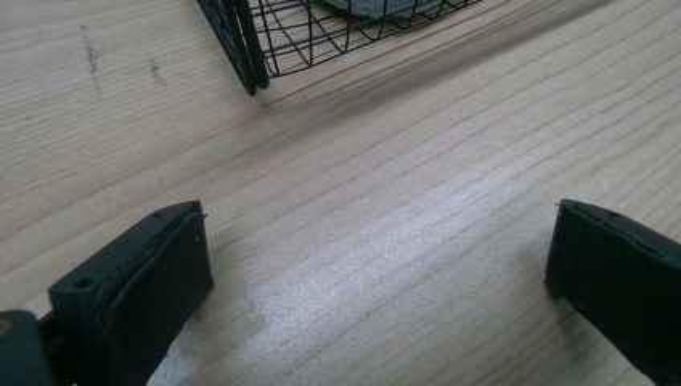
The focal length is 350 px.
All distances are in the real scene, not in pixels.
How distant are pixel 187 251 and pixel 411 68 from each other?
103 mm

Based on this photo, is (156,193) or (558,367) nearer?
(558,367)

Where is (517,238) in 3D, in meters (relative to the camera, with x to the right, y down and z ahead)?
(0.052, 0.013, 0.103)

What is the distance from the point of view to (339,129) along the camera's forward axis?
121 mm

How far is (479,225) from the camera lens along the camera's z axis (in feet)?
0.343

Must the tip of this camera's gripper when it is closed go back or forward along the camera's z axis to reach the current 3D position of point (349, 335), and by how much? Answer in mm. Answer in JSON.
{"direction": "back", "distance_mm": 22}

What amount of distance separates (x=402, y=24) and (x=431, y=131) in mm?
55

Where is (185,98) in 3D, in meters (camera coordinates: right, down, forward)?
(-0.056, -0.034, 0.126)

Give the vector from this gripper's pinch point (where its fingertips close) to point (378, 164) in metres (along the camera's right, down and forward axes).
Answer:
(0.003, -0.017, 0.001)

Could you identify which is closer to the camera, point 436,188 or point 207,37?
point 436,188

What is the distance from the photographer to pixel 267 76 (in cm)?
11.2

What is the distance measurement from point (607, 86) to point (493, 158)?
0.058 meters

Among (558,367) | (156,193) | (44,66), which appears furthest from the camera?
(44,66)

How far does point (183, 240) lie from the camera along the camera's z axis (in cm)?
7.3

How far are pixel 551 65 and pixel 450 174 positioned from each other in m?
0.066

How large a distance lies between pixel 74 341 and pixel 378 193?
3.17 inches

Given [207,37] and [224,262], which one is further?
[207,37]

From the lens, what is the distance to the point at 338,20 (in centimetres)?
14.6

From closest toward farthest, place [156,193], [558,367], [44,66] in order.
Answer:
[558,367], [156,193], [44,66]

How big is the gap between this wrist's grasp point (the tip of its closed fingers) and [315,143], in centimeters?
3.0

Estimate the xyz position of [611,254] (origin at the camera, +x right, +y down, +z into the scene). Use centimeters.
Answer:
(5.3, 1.2, 6.8)

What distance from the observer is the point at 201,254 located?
0.081 meters

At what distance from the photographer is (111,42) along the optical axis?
139 millimetres

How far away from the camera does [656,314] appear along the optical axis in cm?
6.1

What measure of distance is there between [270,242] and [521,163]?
0.276 feet

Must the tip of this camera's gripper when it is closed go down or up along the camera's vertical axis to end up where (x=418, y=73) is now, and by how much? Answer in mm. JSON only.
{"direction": "up", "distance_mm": 53}

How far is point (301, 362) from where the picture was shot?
89 mm
